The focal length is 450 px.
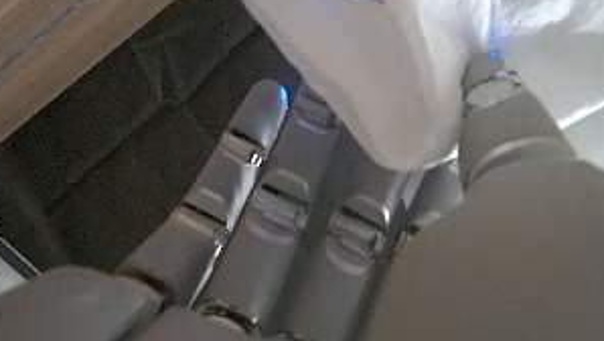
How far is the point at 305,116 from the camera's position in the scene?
13.4 cm

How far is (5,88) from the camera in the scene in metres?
0.48

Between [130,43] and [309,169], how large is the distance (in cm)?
62.0

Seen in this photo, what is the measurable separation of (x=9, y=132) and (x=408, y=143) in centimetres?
69.2

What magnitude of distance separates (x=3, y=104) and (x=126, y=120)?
0.645 feet

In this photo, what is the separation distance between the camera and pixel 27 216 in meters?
0.77

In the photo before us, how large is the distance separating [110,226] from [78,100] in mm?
188

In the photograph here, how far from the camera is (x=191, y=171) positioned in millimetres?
729

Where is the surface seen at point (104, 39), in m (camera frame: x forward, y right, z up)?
(0.575, -0.229, 0.137)

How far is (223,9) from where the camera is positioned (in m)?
0.66

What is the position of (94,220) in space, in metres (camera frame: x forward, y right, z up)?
(0.763, -0.338, -0.080)

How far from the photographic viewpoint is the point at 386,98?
0.11m

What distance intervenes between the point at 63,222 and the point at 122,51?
28.4cm

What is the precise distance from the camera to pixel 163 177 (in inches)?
28.95

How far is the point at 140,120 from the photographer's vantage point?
0.71m

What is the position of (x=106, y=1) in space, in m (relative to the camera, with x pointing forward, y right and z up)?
(0.459, -0.179, 0.141)

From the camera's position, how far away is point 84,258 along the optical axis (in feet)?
2.58
